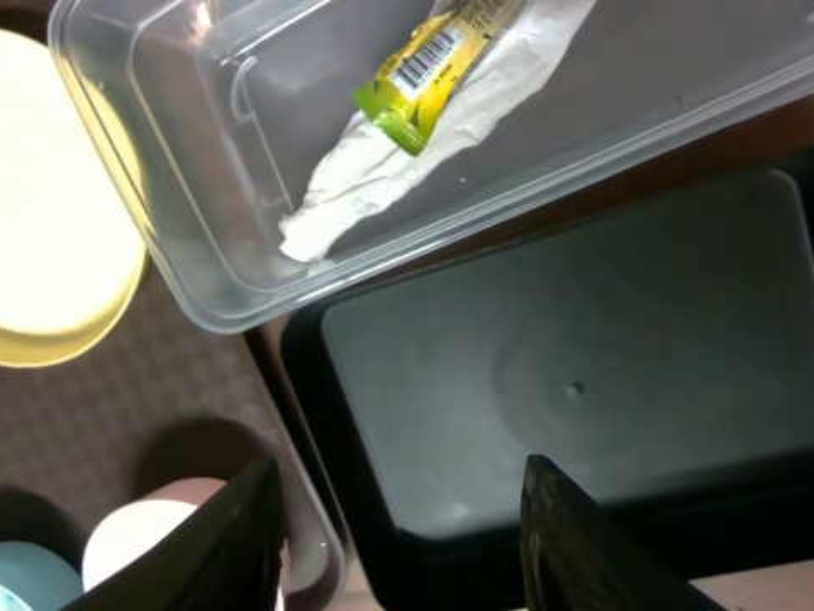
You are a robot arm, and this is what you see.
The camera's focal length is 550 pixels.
- Where would the yellow plate located at (5, 245) land, top or bottom, once the image is given a quarter-turn clockwise?
- Top
- Moving the yellow plate located at (5, 245) the least distance sideways to touch a side border, which border, left or right, would it touch?
- Left
